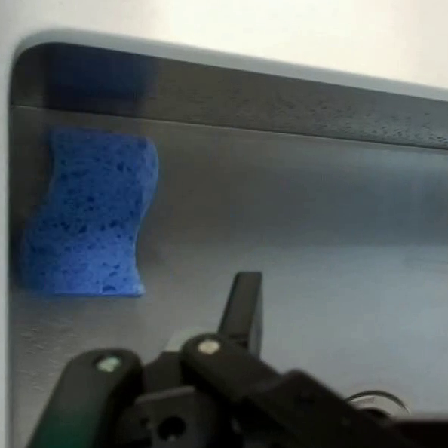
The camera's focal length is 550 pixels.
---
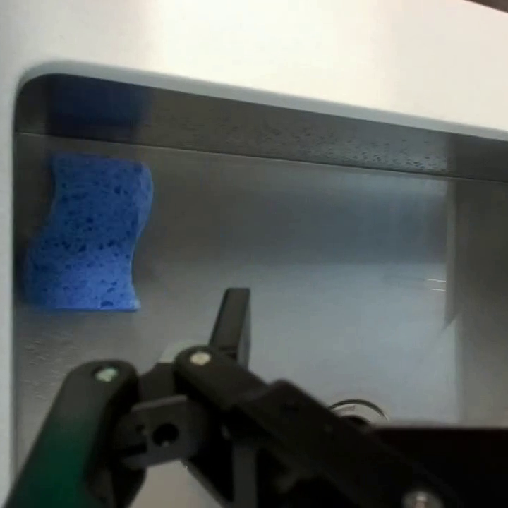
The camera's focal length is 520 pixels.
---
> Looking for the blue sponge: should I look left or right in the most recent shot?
left
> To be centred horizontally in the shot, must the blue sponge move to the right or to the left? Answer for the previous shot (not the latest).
right
